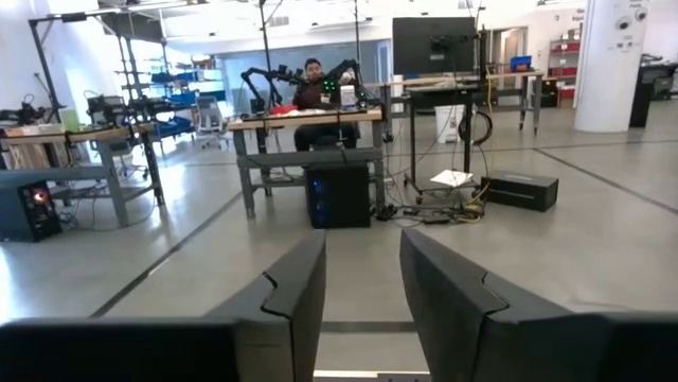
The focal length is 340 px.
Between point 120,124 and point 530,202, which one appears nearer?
point 530,202

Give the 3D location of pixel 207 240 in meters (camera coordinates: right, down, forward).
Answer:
(-1.043, 0.413, 2.792)

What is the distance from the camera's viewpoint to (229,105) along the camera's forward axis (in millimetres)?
6060

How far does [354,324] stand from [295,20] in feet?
16.768

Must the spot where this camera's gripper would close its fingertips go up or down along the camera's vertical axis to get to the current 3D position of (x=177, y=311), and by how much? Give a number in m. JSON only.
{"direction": "down", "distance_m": 0.673}

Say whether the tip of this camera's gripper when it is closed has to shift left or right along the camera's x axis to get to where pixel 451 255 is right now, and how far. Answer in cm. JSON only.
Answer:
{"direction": "right", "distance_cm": 1.8}

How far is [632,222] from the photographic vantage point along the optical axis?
8.422ft

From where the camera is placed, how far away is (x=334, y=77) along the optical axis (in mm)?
3274

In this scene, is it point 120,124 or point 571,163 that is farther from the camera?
point 571,163

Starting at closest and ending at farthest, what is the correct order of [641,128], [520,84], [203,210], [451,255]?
[451,255] < [203,210] < [641,128] < [520,84]

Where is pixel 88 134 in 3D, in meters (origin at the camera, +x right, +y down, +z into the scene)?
(-2.236, -0.496, 3.088)

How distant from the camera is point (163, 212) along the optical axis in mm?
3435

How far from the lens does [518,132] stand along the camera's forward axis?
5.563 meters

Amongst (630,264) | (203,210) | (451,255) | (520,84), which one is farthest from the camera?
(520,84)

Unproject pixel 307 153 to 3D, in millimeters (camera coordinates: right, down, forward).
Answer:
(-240, -305, 2944)

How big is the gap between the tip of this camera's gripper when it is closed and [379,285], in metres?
2.050

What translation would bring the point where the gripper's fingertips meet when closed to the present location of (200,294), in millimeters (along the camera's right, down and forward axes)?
(-831, 619, 1979)

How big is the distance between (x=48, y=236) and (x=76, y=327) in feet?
13.466

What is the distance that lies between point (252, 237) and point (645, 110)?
6.367m

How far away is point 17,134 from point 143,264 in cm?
225.7

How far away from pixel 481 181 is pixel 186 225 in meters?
2.732

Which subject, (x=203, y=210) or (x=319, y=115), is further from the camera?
(x=203, y=210)

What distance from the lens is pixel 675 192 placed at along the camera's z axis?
118.15 inches

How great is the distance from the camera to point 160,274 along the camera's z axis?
233.5cm

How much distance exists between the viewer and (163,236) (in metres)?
2.914

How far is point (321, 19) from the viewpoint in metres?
5.494

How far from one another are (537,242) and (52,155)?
4534 millimetres
